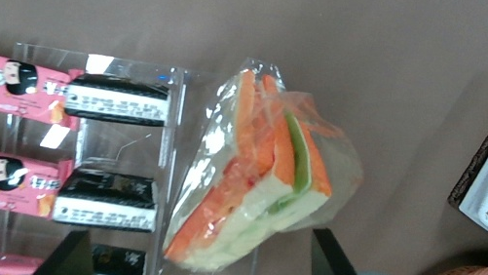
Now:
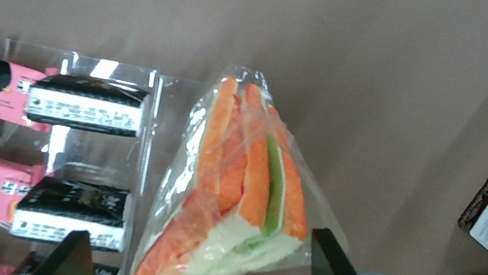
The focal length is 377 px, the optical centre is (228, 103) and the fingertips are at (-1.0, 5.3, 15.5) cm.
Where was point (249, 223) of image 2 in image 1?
[283, 182]
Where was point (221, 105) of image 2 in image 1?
[245, 92]
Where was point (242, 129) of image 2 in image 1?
[265, 111]
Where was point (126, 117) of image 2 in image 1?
[155, 109]
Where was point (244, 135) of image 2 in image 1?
[268, 116]
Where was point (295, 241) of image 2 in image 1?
[322, 196]
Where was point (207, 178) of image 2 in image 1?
[245, 147]
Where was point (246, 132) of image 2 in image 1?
[269, 113]
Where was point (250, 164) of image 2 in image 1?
[277, 138]
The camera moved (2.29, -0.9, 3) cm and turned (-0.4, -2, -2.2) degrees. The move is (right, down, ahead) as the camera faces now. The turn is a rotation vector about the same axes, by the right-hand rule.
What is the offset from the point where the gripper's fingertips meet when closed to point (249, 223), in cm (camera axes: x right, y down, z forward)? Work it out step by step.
Match in image 1: (283, 182)
Lens distortion: small
Corrected for the turn = (283, 182) rotated by (0.4, 2, 2.2) degrees = (293, 182)
Parallax in x = 293 - 249 = 44 px
Pixels from centre = 293 - 228 = 65 px
Depth = (focal length × move right - pixels from centre × move ahead) / parallax = (377 × 2.29 - 65 × 3) / 44 = (863.33 - 195) / 44 = 668.33 / 44 = 15.2 cm
Right of the camera = (x - centre x) × depth / focal length = (249 - 228) × 15.2 / 377 = 0.8 cm
Down from the camera = (y - centre y) × depth / focal length = (223 - 103) × 15.2 / 377 = 4.8 cm
Offset = (right, down, depth) - fingertips = (0.8, 4.8, 15.2) - (-1.0, 5.3, 15.5) = (1.8, -0.5, -0.3) cm
Between the fingers? yes
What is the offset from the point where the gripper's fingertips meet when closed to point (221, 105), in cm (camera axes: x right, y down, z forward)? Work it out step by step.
Match in image 1: (245, 92)
Lens distortion: small
Corrected for the turn = (245, 92) rotated by (0.4, 2, 2.2) degrees = (259, 90)
Parallax in x = 259 - 221 = 38 px
Pixels from centre = 259 - 228 = 31 px
Depth = (focal length × move right - pixels from centre × move ahead) / parallax = (377 × 2.29 - 31 × 3) / 38 = (863.33 - 93) / 38 = 770.33 / 38 = 20.3 cm
Right of the camera = (x - centre x) × depth / focal length = (221 - 228) × 20.3 / 377 = -0.4 cm
Down from the camera = (y - centre y) × depth / focal length = (105 - 103) × 20.3 / 377 = 0.1 cm
Offset = (right, down, depth) - fingertips = (-0.4, 0.1, 20.3) - (-1.0, 5.3, 15.5) = (0.6, -5.2, 4.8) cm
Between the fingers? no
